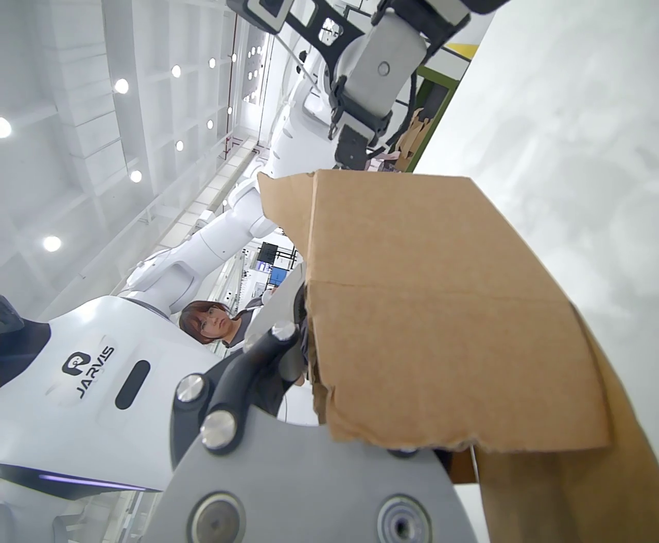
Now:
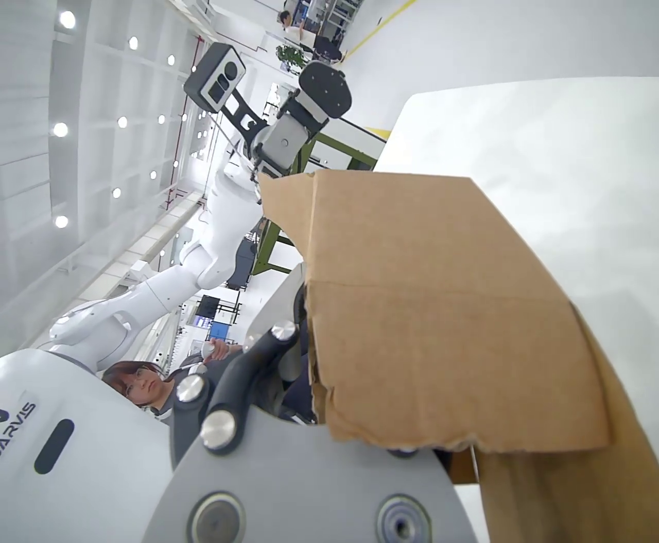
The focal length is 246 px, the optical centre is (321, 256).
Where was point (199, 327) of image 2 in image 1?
[261, 271]
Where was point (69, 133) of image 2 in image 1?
[130, 89]
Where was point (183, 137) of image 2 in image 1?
[234, 80]
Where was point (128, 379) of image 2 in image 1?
[202, 316]
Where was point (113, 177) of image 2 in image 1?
[175, 129]
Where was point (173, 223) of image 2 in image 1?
[232, 173]
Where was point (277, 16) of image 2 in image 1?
out of view
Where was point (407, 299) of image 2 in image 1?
moved
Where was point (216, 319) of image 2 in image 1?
[275, 264]
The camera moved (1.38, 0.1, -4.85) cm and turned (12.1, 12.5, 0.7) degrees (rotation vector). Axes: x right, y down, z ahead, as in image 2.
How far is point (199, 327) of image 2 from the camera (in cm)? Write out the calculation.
Match in image 1: (261, 271)
Lens distortion: small
Corrected for the turn = (261, 271) rotated by (-12.1, -12.5, -0.7) degrees = (197, 330)
Parallax in y = 330 − 327 = 3 px, too small to triangulate
Estimated depth ≈ 512.7 cm
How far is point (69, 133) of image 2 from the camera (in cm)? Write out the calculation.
Match in image 1: (130, 89)
Lens distortion: too large to triangulate
Estimated depth ≈ 374.9 cm
